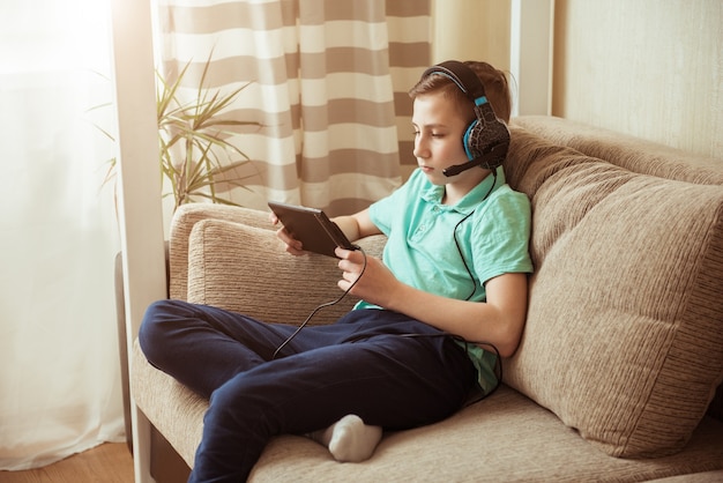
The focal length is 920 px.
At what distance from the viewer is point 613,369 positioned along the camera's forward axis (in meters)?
1.36

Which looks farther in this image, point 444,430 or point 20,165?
point 20,165

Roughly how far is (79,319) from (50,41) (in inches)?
28.4

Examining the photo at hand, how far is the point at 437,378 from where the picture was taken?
158 centimetres

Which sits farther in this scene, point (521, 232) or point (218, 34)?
point (218, 34)

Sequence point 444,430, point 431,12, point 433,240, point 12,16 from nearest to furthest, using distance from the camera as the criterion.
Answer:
1. point 444,430
2. point 433,240
3. point 12,16
4. point 431,12

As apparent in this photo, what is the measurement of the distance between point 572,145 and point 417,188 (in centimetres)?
34

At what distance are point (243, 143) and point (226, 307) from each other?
816 millimetres

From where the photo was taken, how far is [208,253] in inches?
73.9

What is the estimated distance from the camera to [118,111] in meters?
1.93

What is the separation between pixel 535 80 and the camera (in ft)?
7.72

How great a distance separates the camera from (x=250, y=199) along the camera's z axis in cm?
261

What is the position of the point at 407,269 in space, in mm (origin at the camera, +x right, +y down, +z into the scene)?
(89, 55, 1780)

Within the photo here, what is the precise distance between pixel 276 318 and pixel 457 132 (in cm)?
54

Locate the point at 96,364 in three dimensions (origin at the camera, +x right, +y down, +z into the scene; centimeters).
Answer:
(-72, 33, 247)

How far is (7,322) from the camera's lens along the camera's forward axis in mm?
2340

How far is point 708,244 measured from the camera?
4.25 ft

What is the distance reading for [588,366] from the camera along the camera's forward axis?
4.56 ft

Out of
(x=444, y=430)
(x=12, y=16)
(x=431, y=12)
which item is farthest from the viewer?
(x=431, y=12)

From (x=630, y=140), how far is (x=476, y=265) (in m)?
0.51

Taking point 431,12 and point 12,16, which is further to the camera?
point 431,12

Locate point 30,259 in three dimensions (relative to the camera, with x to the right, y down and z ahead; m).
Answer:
(-0.84, 0.05, 2.33)

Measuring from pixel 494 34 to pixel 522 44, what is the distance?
0.46 m
